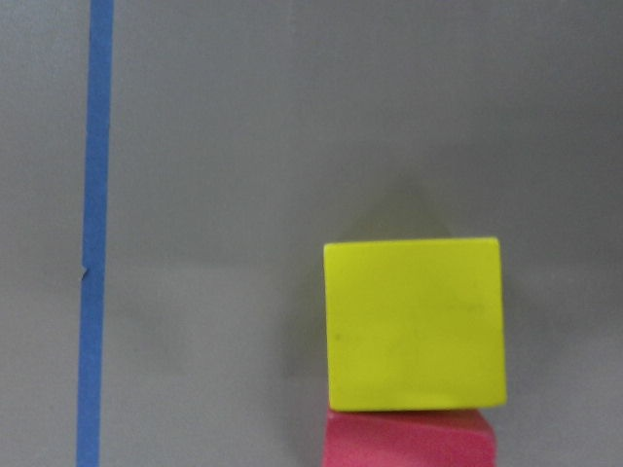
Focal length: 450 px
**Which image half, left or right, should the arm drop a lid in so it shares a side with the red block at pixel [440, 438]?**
right

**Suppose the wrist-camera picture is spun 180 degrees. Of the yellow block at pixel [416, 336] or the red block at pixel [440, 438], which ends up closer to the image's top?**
the red block

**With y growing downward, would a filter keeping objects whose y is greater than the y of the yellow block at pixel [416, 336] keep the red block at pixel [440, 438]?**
yes

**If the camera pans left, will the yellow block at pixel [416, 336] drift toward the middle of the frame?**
no

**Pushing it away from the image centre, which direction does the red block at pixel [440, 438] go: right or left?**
right

